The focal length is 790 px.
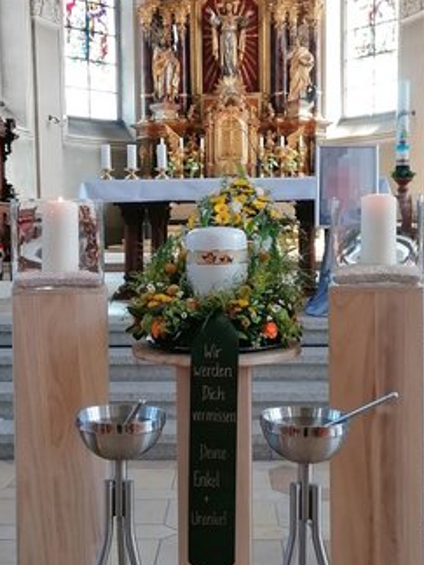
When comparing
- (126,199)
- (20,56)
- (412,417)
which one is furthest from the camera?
(20,56)

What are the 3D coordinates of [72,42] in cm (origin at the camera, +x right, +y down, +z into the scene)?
(-303, -520, 1710)

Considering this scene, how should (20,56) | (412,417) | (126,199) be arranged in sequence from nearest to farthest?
1. (412,417)
2. (126,199)
3. (20,56)

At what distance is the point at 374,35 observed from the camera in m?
17.0

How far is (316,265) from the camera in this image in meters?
7.75

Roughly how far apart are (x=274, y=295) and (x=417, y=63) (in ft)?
48.5

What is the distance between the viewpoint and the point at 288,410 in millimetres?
1777

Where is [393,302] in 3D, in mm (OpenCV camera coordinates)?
(506, 56, 2199)

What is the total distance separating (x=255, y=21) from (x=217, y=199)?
14993 millimetres

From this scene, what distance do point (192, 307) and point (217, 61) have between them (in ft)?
49.3

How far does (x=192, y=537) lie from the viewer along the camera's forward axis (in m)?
2.23

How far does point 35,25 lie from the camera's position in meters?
15.8

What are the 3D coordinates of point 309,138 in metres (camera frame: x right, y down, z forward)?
(2.00, -2.94, 16.14)

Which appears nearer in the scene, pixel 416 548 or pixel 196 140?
pixel 416 548

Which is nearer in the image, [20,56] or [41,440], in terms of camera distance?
[41,440]

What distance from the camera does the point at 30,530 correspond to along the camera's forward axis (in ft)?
7.48

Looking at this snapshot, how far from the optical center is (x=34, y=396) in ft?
7.40

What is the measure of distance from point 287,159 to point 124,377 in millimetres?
10811

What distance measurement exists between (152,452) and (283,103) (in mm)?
13010

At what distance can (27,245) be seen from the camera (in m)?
2.33

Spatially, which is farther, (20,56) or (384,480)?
(20,56)

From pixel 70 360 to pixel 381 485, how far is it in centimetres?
96

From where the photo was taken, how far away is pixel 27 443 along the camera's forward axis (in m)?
2.26
